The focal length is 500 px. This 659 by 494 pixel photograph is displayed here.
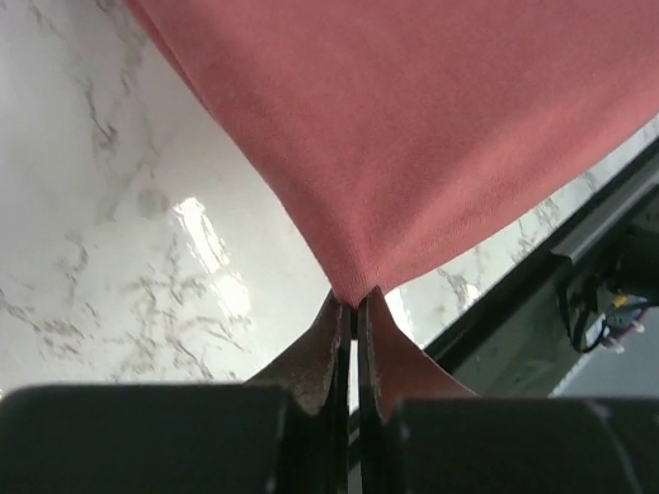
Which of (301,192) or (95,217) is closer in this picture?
(301,192)

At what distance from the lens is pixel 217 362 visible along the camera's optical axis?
0.789 feet

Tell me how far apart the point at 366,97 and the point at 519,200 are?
0.06m

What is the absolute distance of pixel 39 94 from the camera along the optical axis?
0.575ft

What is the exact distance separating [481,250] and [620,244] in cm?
19.1

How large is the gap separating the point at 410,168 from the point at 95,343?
147 millimetres

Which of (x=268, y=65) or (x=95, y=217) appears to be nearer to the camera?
(x=268, y=65)

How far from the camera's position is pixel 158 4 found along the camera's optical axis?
14.8 centimetres

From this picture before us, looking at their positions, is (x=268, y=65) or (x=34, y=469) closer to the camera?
(x=34, y=469)

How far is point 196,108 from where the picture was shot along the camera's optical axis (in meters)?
0.21

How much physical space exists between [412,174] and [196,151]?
0.359ft

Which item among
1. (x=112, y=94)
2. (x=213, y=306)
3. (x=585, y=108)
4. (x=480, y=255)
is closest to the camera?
(x=585, y=108)

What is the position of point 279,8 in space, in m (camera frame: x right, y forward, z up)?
(-0.016, 0.157, 0.076)

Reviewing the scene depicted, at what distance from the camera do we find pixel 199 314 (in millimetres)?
229

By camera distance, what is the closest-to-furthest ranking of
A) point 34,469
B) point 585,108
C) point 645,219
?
1. point 34,469
2. point 585,108
3. point 645,219

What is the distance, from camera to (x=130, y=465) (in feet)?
0.11

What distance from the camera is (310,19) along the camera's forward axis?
157 millimetres

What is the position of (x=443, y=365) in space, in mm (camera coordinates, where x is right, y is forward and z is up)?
(80, 348, -83)

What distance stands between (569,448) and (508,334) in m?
0.38

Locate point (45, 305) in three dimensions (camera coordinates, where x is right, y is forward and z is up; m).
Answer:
(-0.106, 0.192, -0.022)

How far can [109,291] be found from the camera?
20.4cm

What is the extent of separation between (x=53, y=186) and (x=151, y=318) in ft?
0.22

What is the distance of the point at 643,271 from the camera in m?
0.42
